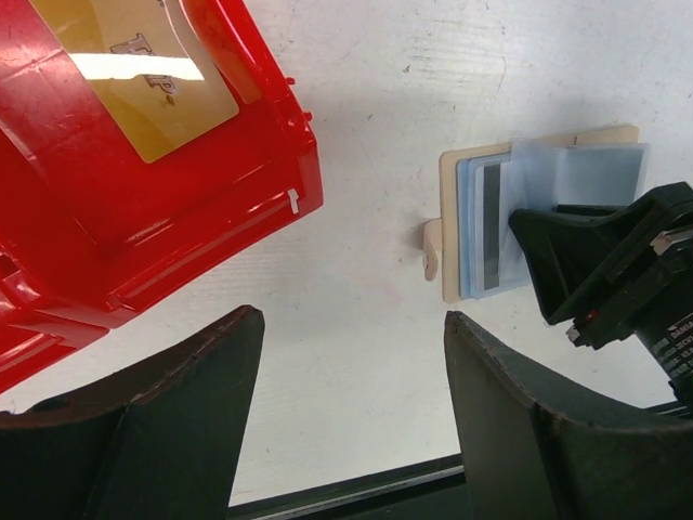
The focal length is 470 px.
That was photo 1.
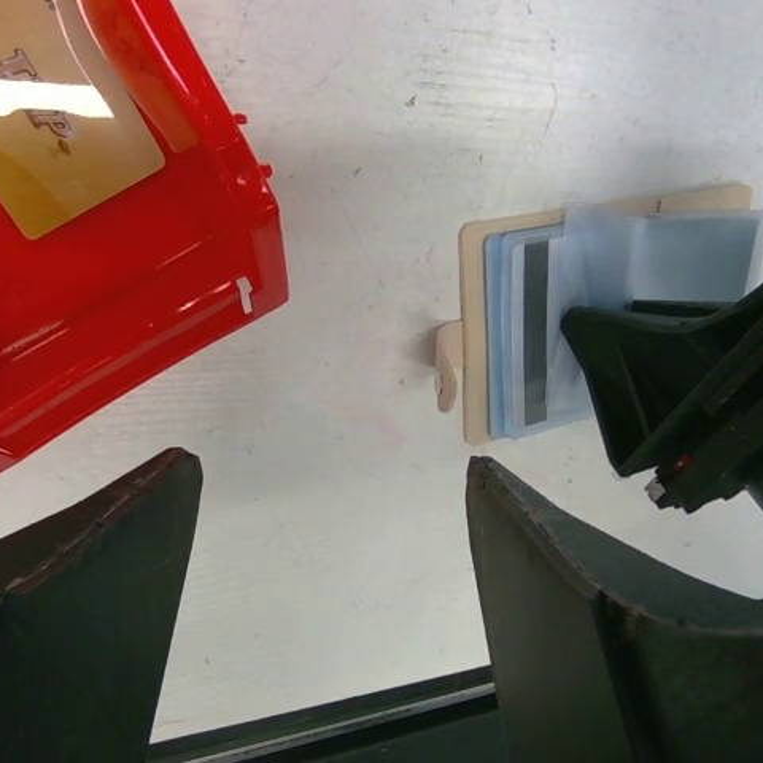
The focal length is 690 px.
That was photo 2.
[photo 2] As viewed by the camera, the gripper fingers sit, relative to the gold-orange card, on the right.
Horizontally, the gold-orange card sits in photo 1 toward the left.
